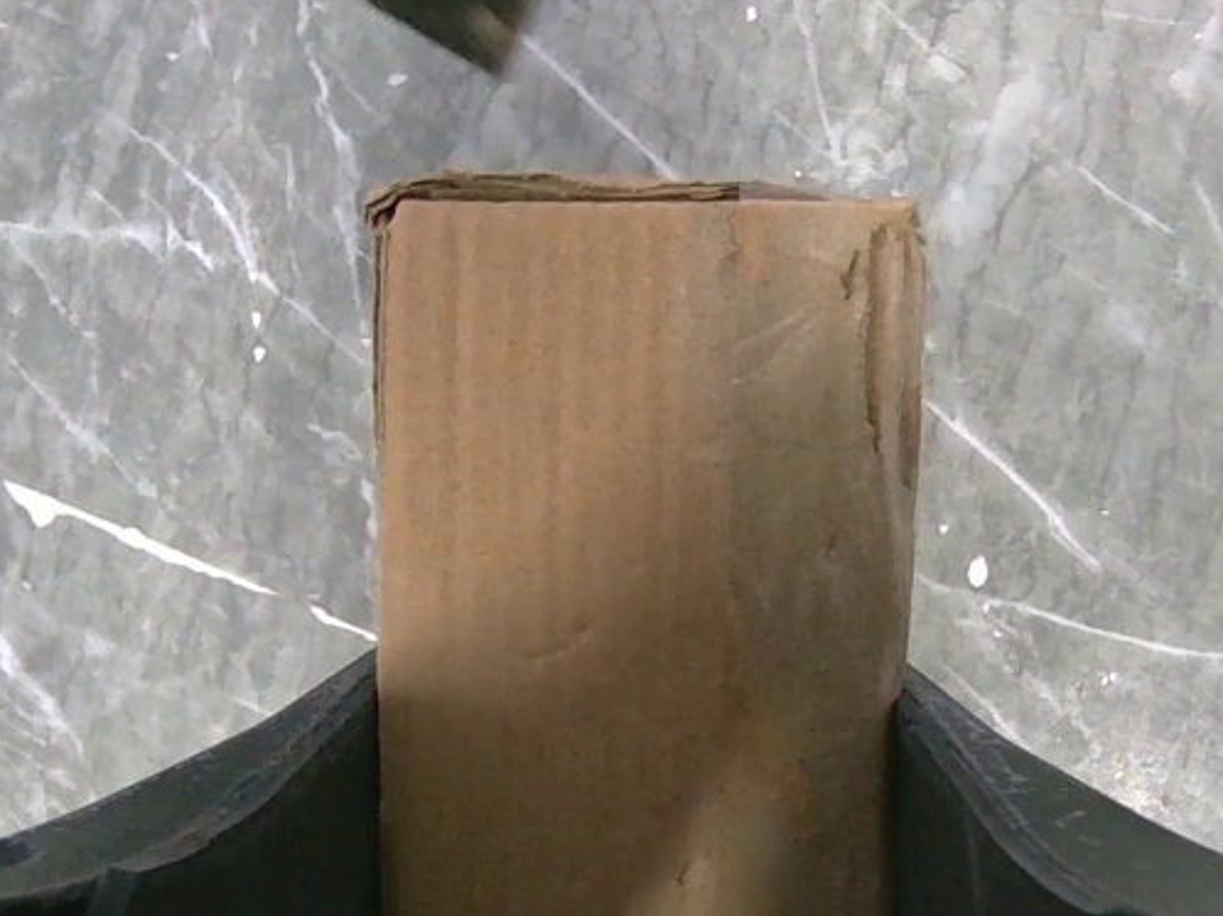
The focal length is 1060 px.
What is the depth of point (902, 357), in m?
0.120
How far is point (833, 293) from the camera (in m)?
0.116
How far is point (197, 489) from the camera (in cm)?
33.3
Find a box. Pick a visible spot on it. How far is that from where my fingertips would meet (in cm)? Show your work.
Where the fingertips would meet: at (648, 666), depth ≈ 14.9 cm
Box: at (647, 337), depth ≈ 11.6 cm
Ahead = object depth - fingertip depth = 11.6 - 14.9 = -3.3 cm
Right of the fingertips ≈ 0.1 cm
Down from the fingertips ≈ -4.0 cm
Straight-line distance = √(ahead² + right² + down²) = √((-3.3)² + 0.1² + (-4.0)²) = 5.2 cm
